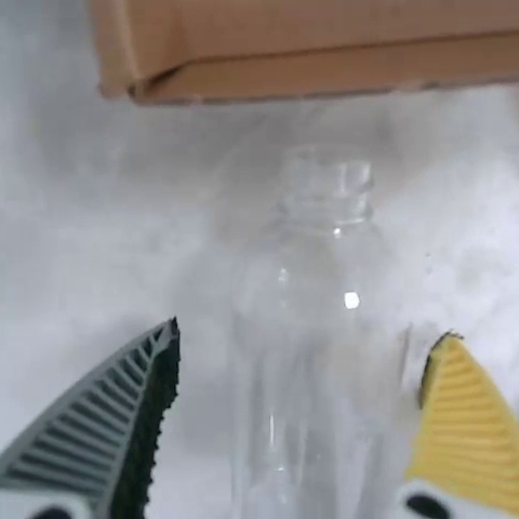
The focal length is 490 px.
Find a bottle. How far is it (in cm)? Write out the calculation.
Pixel: (316, 354)
Edges: (235, 332), (397, 332)
Apparent span = 397 - 235 = 162 px
True span: about 4.7 cm
Distance = focal length * true span / apparent span = 490 * 4.7 / 162 = 14.2 cm
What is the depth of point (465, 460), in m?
0.085
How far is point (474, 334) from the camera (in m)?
0.147
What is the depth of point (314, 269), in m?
0.132
